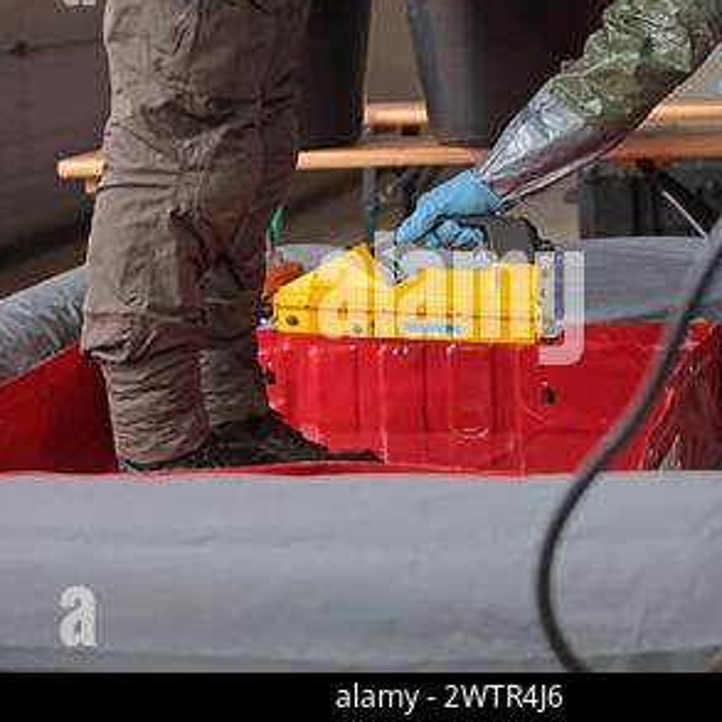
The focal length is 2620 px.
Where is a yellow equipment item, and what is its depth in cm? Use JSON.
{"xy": [429, 294], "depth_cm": 356.3}
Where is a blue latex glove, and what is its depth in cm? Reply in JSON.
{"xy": [444, 213], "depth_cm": 352.3}
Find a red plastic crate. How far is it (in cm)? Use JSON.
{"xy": [501, 397], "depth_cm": 360.4}
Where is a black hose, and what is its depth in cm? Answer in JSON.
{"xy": [688, 311], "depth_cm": 224.9}
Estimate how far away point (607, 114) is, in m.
3.446
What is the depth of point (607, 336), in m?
3.588
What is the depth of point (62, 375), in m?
3.444
